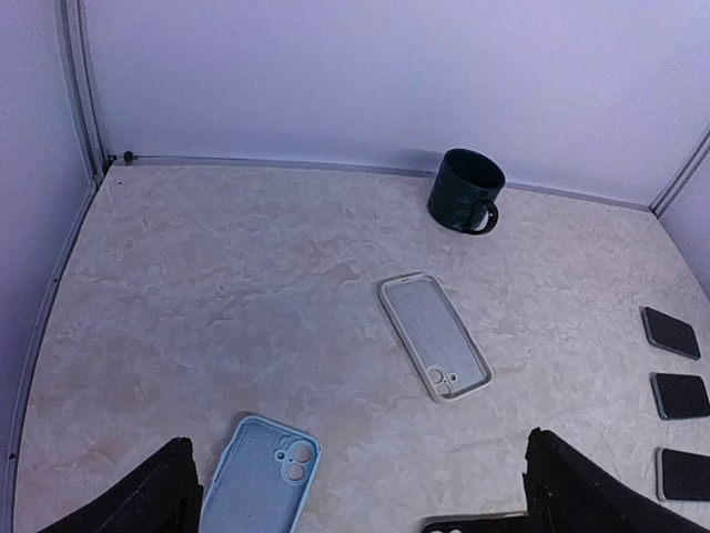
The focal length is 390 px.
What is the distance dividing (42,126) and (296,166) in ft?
1.19

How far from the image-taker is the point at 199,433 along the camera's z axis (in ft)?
0.99

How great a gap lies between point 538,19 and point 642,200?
0.58 m

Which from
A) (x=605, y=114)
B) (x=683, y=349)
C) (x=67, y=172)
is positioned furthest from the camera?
(x=605, y=114)

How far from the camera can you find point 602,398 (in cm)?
40.1

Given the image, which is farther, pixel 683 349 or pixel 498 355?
pixel 683 349

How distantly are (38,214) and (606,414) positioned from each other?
2.359 feet

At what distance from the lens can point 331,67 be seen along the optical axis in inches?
18.42

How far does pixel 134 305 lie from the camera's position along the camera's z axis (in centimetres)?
36.4

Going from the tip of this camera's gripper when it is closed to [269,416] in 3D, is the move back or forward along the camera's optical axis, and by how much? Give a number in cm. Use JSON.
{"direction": "forward", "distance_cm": 23.3}

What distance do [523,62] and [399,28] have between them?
197 mm

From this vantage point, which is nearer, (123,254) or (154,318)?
(154,318)

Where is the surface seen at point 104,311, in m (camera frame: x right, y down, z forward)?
(-0.263, 0.046, 0.351)

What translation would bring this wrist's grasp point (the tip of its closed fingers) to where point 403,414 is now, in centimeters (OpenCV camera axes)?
(4.3, 8.9, 25.8)

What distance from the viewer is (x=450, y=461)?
1.080ft

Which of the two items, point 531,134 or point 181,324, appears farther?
point 531,134

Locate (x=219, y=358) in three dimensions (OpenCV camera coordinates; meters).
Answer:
(-0.131, 0.087, 0.352)

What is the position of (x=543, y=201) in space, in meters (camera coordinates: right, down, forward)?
(0.332, -0.116, 0.638)

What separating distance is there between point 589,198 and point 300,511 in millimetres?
767

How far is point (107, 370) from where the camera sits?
0.32 m

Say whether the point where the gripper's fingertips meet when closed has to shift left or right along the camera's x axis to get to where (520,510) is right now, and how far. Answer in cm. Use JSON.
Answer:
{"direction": "right", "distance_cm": 15.7}

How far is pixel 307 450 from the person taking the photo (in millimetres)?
313

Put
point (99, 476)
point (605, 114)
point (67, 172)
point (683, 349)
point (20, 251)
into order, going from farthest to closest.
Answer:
point (605, 114), point (683, 349), point (67, 172), point (20, 251), point (99, 476)

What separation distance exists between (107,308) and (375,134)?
43.1 cm

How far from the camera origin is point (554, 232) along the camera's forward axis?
1.925 feet

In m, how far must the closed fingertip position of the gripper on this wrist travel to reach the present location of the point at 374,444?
0.26

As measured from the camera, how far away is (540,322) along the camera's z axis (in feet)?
1.50
